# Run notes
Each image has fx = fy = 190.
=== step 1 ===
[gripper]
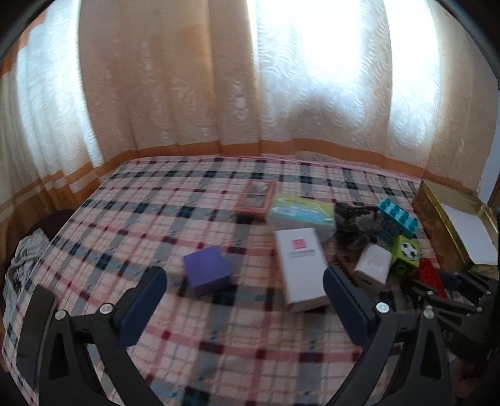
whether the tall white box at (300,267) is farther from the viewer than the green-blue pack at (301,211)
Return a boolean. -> false
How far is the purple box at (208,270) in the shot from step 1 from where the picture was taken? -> around 0.167 m
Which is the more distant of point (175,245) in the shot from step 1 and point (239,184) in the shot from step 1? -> point (239,184) in the shot from step 1
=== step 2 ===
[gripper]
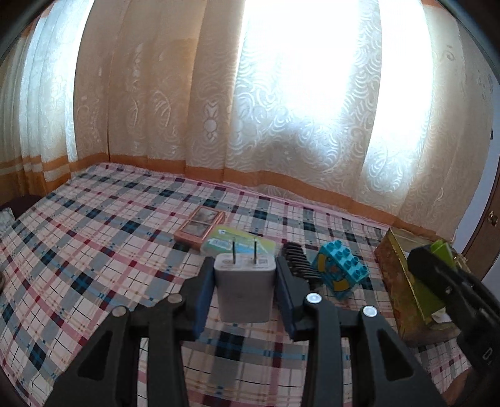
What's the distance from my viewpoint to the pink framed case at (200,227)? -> around 0.235 m
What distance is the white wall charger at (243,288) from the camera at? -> around 0.109 m
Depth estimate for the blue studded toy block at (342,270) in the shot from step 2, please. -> around 0.185 m
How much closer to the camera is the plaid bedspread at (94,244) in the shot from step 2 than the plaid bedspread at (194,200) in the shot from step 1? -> 0.093 m
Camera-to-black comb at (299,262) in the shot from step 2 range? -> around 0.179 m
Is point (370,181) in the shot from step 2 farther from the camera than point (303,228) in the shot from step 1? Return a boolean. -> true
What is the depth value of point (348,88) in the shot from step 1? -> around 0.261 m
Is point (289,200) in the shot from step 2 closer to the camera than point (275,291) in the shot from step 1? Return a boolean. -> false
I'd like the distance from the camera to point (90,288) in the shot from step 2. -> around 0.140 m
